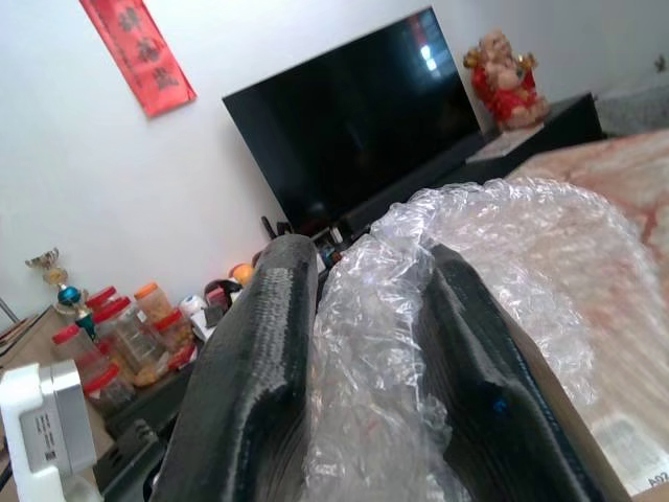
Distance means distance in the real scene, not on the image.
The vector from pixel x=33, y=341 to pixel x=416, y=292 has a length of 126.4 cm.
Of pixel x=33, y=341 and pixel x=433, y=202, the one nearer the lens is pixel x=433, y=202.
Of pixel x=43, y=348 and pixel x=559, y=210, the one nearer the lens is pixel x=559, y=210.
The camera is separated from pixel x=416, y=292 by 7.8 cm.
Seen from the camera, of pixel x=516, y=244 and pixel x=368, y=301 the further one is pixel x=516, y=244.
Measured in 3D, the distance from pixel x=368, y=301 to pixel x=559, y=210 is 7.6 cm.
